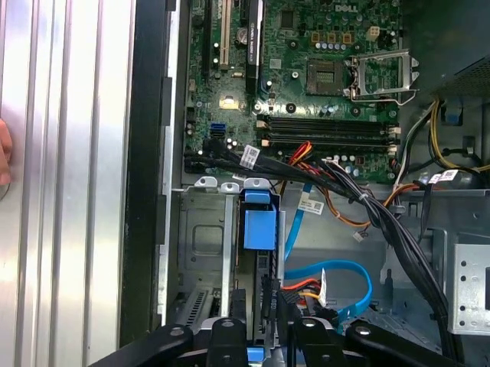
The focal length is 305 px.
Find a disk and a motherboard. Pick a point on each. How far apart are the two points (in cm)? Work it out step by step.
Disk: at (258, 225), depth ~ 20.5 cm
Motherboard: at (306, 85), depth ~ 35.0 cm
Offset across the image ~ 15.6 cm
Depth offset = 35.0 - 20.5 = 14.5 cm
Distance = sqrt(offset across the image**2 + depth offset**2) = sqrt(15.6**2 + 14.5**2) = 21.3 cm
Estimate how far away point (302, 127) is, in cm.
34.1
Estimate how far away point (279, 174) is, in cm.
27.9
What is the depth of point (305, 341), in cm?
9.9
